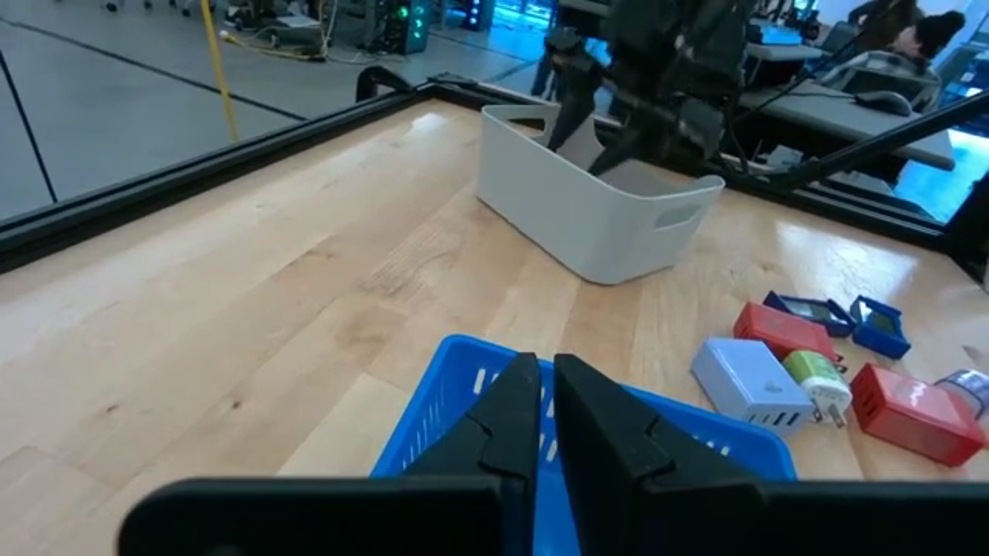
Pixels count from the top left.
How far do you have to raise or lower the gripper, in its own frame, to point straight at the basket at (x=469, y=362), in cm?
6.0 down

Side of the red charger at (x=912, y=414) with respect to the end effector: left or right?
right

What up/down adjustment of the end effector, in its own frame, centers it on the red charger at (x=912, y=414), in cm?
12.7 down

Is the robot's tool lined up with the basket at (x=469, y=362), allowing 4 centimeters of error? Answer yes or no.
no

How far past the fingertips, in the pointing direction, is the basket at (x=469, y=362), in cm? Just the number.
11.2

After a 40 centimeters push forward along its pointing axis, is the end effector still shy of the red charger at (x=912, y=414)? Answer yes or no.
no

